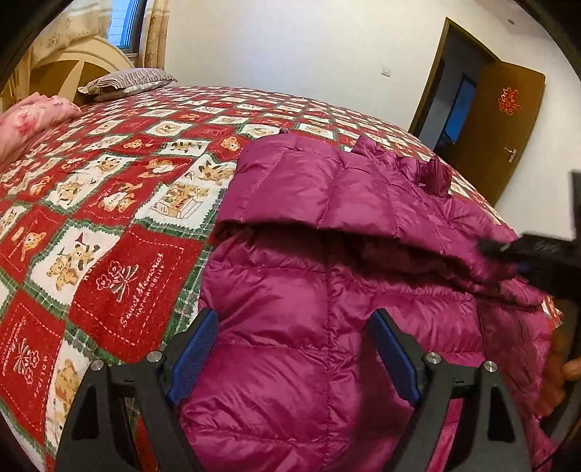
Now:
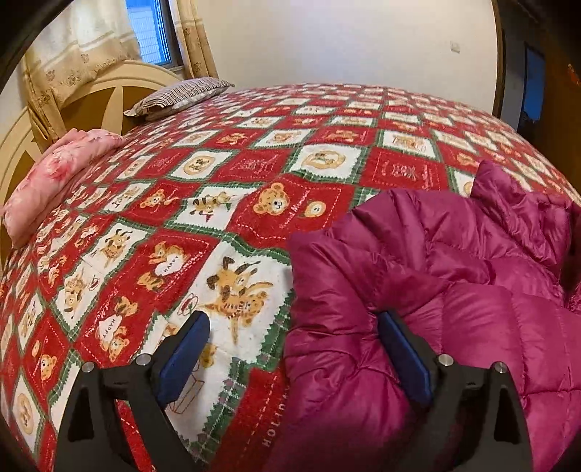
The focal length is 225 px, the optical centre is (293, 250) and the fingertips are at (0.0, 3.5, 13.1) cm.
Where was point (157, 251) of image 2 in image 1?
[151, 164]
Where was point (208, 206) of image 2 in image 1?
[184, 146]
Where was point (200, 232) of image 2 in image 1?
[182, 156]
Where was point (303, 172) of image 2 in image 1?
[247, 134]
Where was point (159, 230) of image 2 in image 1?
[148, 157]
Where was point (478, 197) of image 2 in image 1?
[352, 151]
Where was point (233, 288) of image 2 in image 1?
[212, 173]
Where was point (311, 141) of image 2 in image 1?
[250, 122]
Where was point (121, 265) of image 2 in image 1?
[119, 171]
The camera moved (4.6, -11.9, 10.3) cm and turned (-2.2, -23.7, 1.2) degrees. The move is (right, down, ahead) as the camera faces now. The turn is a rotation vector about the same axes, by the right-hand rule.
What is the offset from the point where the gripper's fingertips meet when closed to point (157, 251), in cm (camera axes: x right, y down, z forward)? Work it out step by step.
Same point in image 1: (151, 164)
Lens distortion: too large to triangulate
Depth: about 17.9 cm
Right of the camera: about -12.4 cm
Down from the camera: about 0.1 cm
From the fingertips = (right, down, depth) - fingertips = (-12.4, 0.1, 17.9) - (0.0, 3.5, 13.1) = (-12.4, -3.4, 4.8) cm
Between the fingers? no
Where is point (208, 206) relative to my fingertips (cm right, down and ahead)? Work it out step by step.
Same point in image 1: (184, 146)
Lens distortion: too large to triangulate
Depth: about 21.6 cm
Right of the camera: about -8.7 cm
Down from the camera: about -4.5 cm
From the fingertips = (right, down, depth) - fingertips = (-8.7, -4.5, 21.6) - (0.0, 3.5, 13.1) = (-8.7, -8.0, 8.5) cm
Between the fingers? no
